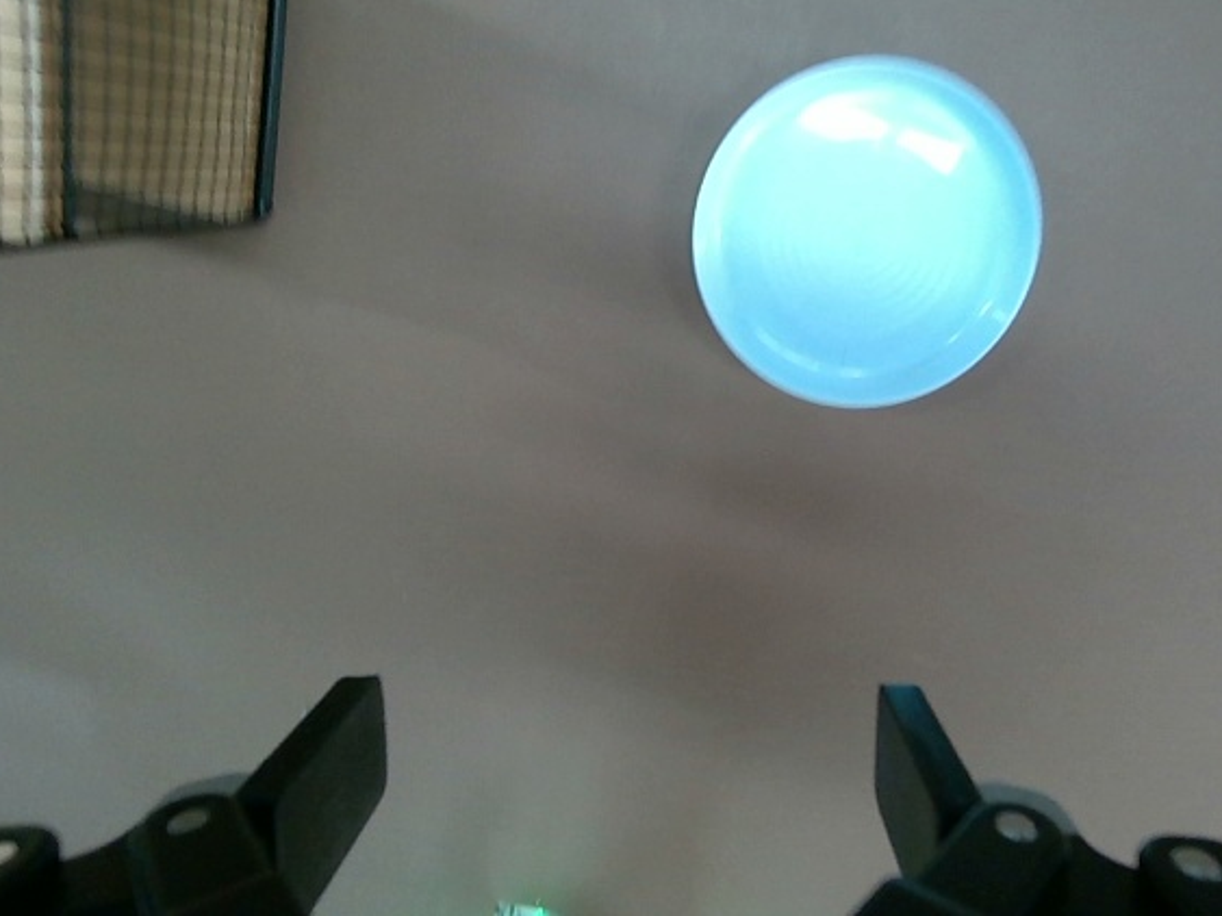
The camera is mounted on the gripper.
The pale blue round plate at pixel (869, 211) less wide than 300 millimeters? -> Yes.
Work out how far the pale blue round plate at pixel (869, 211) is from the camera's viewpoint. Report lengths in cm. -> 46.0
